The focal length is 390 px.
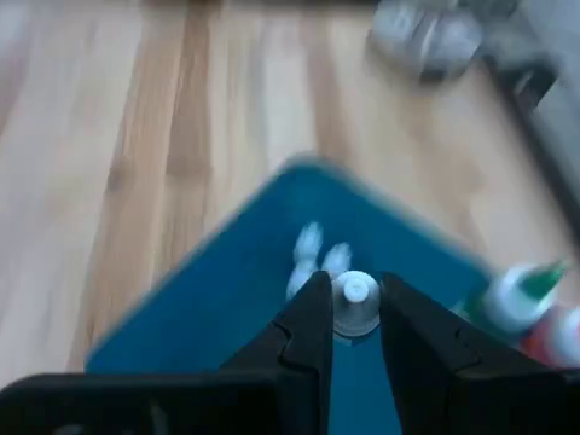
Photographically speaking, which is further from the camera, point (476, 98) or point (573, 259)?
point (476, 98)

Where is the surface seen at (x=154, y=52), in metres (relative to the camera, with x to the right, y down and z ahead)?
(-0.140, -0.172, 0.418)

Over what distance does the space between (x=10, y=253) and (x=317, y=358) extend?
11.61 inches

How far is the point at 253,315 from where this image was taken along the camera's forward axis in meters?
0.273

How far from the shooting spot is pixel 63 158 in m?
0.332

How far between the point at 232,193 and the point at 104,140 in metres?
0.122

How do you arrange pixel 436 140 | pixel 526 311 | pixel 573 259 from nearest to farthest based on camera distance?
pixel 526 311, pixel 573 259, pixel 436 140

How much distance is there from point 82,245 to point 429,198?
28.4 centimetres

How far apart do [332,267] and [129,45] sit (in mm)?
332

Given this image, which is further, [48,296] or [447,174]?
[447,174]

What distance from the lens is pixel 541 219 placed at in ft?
1.151

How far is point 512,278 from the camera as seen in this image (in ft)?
0.655

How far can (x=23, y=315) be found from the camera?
260 millimetres

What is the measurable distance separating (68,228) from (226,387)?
0.996 ft

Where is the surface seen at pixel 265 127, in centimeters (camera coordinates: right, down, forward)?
(-2.3, -8.5, 37.6)

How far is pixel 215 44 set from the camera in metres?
0.439

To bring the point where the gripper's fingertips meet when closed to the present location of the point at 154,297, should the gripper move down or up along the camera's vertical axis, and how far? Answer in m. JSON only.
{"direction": "down", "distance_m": 0.022}

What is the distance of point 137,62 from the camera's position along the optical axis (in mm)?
407

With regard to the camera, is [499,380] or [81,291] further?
[81,291]

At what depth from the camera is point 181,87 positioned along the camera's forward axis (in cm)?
39.4

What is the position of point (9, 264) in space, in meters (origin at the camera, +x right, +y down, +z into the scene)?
(-0.190, 0.032, 0.278)

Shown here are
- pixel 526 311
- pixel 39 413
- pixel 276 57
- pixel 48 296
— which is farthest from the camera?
pixel 276 57

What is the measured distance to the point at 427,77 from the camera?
1.405ft

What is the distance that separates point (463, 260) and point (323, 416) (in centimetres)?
19.1

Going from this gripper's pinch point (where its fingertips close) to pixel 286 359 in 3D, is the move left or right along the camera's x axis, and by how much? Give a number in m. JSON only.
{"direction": "left", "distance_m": 0.018}

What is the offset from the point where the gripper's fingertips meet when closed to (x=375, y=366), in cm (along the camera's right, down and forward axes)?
(4.0, 8.2, 15.3)

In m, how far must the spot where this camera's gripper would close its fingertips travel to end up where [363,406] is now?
0.174
